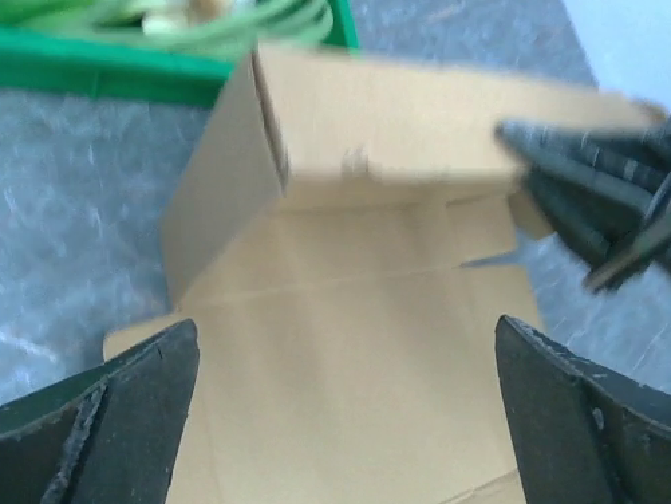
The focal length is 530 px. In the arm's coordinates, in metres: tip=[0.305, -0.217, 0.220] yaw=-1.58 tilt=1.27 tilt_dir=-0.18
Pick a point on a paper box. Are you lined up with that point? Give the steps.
Paper box: at (346, 457)
Going straight down, the gripper lands at: (175, 401)
Error right in the picture ≈ 0.121 m
Error up in the picture ≈ -0.033 m
Picture right, in the arm's axes = (cos(yaw), sin(yaw)) = (cos(-1.58), sin(-1.58)) = (-0.009, -1.000)
Picture up, in the arm's axes = (-sin(yaw), cos(yaw)) = (1.000, -0.009)
Move = error right × picture right + error up × picture up = 0.121 × (-0.009, -1.000) + (-0.033) × (1.000, -0.009) = (-0.034, -0.121) m
Target = tip + move = (0.305, -0.217) + (-0.034, -0.121) = (0.271, -0.338) m
Distance to move = √((-0.034)² + (-0.121)²) = 0.126 m
Lined up (within 0.02 m)? 0.126 ≥ 0.02, so no
